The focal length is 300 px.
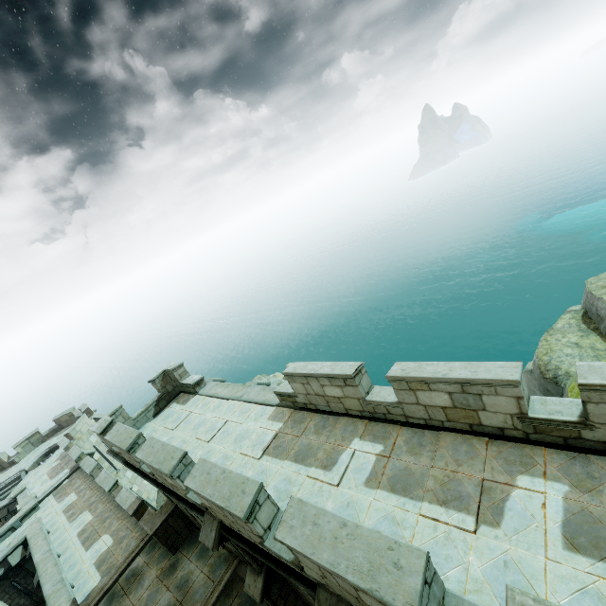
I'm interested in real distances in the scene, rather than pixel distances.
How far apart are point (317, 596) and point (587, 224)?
77.3m

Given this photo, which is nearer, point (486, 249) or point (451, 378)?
point (451, 378)

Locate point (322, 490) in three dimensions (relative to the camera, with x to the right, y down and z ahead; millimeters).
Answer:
(412, 3988, 6430)

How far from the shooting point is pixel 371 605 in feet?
12.7

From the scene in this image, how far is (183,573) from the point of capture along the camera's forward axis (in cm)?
1145

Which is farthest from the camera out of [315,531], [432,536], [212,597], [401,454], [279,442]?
[212,597]

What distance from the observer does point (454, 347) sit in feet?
185

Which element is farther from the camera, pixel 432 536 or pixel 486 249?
pixel 486 249

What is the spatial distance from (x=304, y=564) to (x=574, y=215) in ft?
258

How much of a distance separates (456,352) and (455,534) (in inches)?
2263

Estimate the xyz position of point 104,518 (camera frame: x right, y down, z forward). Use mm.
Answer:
(-10966, 11908, 16750)

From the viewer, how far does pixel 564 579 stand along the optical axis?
379 centimetres

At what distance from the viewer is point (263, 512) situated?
18.1 feet

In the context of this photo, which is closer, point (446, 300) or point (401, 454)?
point (401, 454)

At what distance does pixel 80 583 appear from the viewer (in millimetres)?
13602

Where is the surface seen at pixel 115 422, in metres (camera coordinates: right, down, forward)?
(-7.28, 4.64, 11.74)

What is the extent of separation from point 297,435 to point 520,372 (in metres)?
5.49

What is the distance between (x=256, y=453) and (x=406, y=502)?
4.31m

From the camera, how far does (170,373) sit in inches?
541

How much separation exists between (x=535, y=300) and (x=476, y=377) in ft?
194

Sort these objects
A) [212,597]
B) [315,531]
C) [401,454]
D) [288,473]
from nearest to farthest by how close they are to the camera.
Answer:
[315,531] → [401,454] → [288,473] → [212,597]

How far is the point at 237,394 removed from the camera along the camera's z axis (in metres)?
11.6

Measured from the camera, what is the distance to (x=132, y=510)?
13398 millimetres
